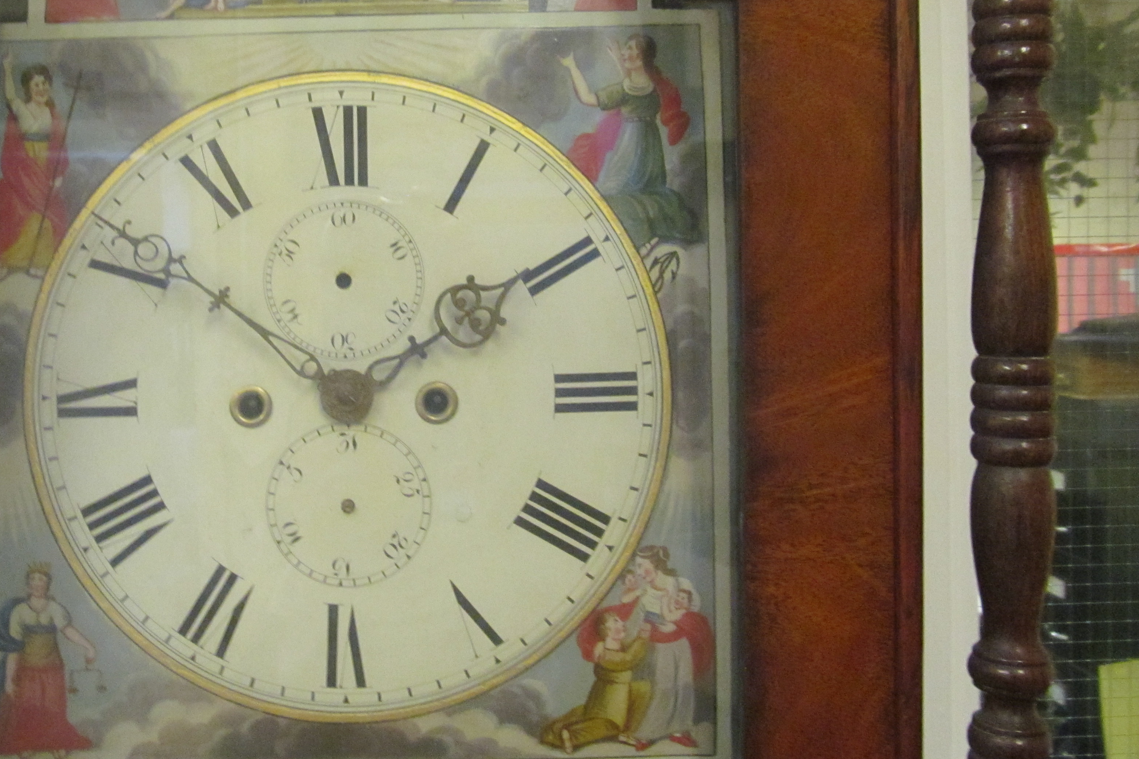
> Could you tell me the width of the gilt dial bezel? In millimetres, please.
Somewhere near 290 mm.
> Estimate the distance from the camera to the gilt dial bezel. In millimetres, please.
Approximately 717 mm.
